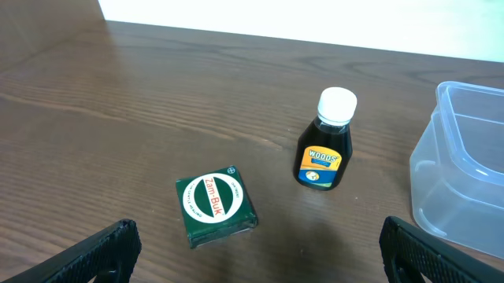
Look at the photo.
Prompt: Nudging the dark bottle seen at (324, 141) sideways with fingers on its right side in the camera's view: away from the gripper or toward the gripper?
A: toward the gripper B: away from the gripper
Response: A

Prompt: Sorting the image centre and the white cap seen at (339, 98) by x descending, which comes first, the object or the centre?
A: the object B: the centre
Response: A

